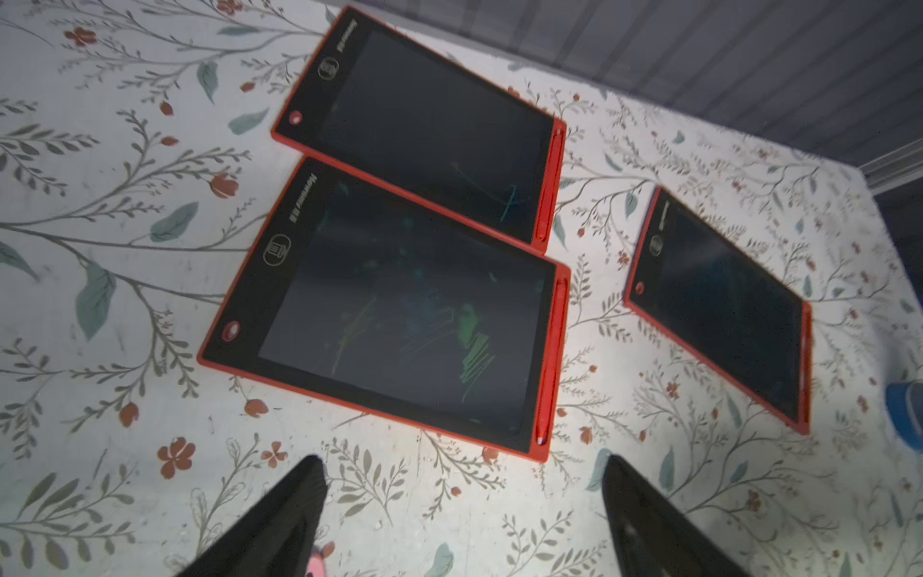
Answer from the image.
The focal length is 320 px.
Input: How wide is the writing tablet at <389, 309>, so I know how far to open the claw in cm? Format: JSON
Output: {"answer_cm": 13.8}
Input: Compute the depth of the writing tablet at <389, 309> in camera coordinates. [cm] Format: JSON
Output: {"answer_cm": 21.7}
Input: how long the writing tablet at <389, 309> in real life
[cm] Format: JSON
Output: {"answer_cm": 22.3}
